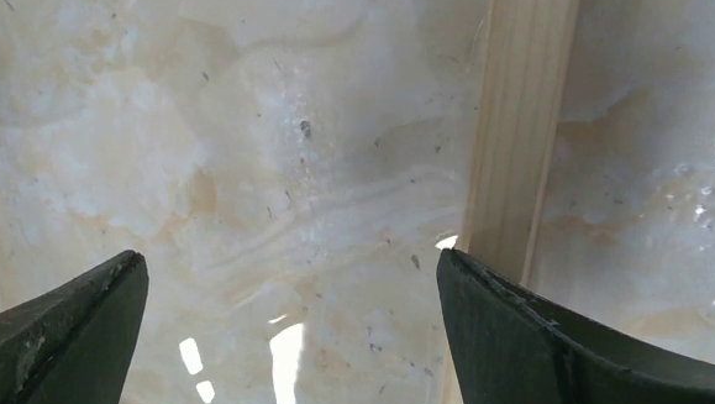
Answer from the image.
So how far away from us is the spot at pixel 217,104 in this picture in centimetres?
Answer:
19.0
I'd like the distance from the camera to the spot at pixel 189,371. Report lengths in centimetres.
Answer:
25.2
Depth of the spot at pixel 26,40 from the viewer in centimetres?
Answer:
22.4
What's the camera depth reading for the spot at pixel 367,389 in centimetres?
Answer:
20.6
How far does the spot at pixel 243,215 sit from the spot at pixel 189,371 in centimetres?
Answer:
9.8
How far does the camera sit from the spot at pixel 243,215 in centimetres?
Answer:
20.3
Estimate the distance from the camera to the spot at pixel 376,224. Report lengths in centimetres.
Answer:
17.9
